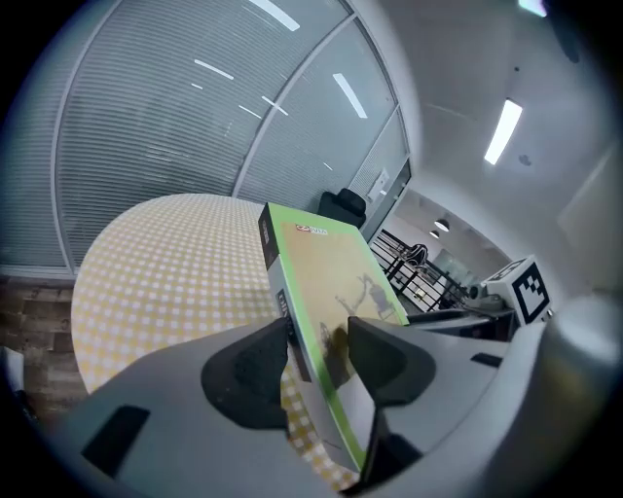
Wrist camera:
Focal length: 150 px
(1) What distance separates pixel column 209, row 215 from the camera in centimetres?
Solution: approximately 41.5cm
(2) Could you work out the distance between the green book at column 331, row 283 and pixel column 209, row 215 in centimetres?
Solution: approximately 47.7cm
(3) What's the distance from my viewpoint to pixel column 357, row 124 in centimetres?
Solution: approximately 107.6cm
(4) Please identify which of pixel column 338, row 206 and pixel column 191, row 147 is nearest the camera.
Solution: pixel column 191, row 147
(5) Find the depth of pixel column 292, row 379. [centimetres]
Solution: approximately 15.6cm
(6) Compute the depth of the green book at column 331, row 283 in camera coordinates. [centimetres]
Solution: approximately 12.1cm
